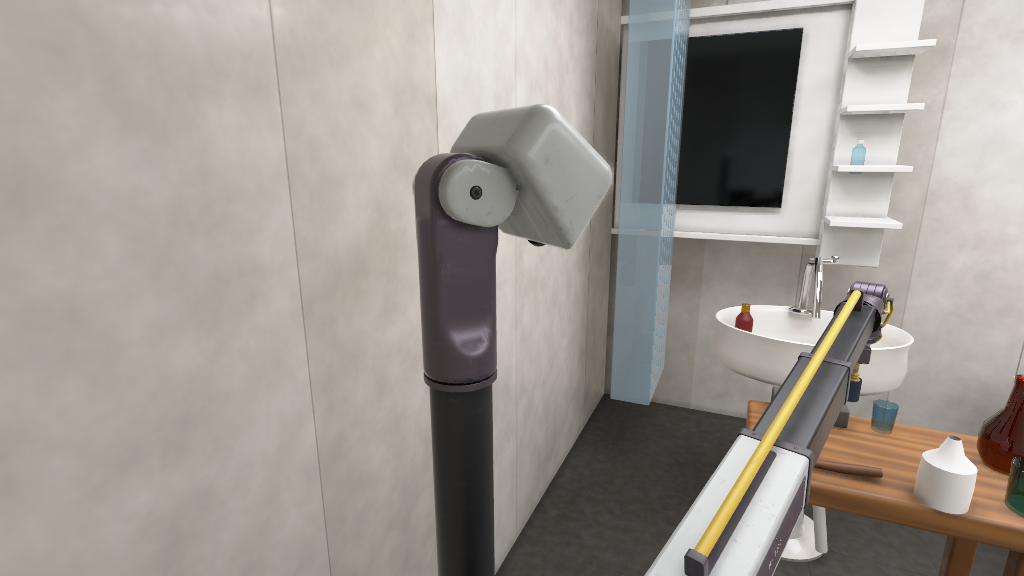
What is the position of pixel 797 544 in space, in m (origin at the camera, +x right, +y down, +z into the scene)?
(1.153, 1.036, 2.109)

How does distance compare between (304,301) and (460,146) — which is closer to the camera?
(460,146)

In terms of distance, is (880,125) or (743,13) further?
(743,13)

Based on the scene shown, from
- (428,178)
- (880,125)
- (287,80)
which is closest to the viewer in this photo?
(428,178)

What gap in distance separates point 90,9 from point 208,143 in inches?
7.79

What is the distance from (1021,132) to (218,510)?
3353 millimetres

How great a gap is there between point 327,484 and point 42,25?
34.20 inches

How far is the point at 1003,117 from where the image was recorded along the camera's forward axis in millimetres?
2384

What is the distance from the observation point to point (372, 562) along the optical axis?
49.27 inches

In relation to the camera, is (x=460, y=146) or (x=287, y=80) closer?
(x=460, y=146)

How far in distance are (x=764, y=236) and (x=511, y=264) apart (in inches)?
57.05

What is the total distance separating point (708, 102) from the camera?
2545mm

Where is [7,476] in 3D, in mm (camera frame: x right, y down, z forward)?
(-569, 213, 589)

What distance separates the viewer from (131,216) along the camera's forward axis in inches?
26.83

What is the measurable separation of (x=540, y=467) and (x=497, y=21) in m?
1.82

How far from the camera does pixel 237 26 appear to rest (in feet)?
2.60

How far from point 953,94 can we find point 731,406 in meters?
1.93

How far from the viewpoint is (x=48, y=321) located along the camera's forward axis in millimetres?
610

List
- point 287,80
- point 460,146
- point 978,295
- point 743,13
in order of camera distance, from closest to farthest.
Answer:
point 460,146 < point 287,80 < point 743,13 < point 978,295

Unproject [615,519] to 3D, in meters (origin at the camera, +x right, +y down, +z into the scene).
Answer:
(0.455, 1.017, 2.294)

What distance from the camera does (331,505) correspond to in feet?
3.60

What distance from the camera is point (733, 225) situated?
8.723 feet

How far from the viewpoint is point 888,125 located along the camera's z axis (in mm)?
2239
